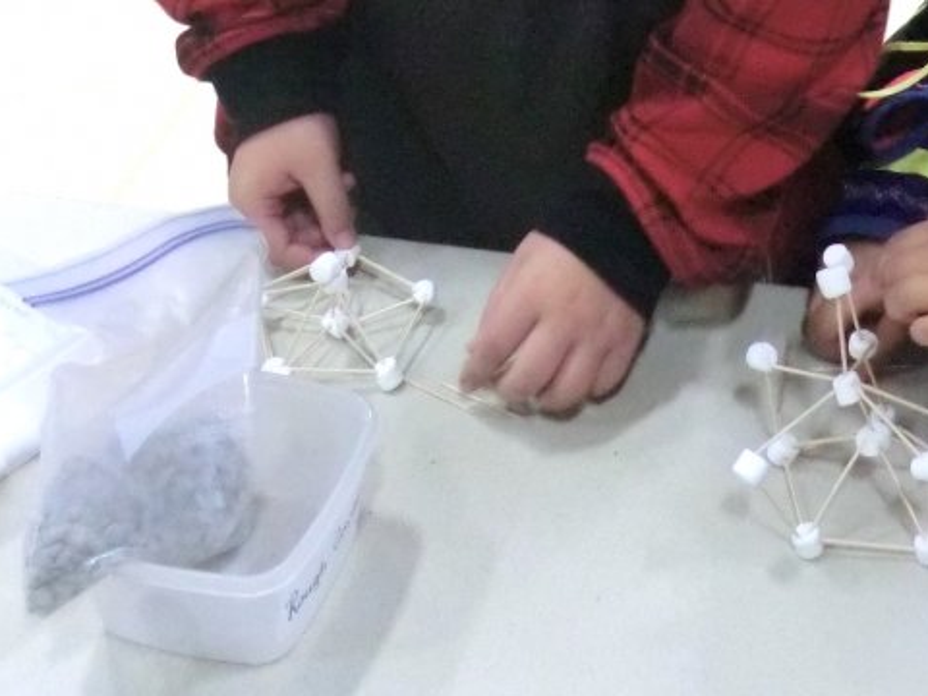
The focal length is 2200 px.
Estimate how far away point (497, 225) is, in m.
1.471
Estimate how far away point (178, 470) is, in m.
1.163
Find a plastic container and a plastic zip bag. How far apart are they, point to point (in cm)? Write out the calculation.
Plastic container: pixel (277, 544), depth ~ 119.2 cm
Plastic zip bag: pixel (149, 405), depth ~ 116.6 cm
Offset in the image plane ~ 9.9 cm
Depth offset = 119.2 - 116.6 = 2.6 cm
Total distance = sqrt(offset in the image plane**2 + depth offset**2) = sqrt(9.9**2 + 2.6**2) = 10.2 cm
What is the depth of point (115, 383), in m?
1.154
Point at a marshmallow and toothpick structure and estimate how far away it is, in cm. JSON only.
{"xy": [863, 437], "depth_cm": 121.1}
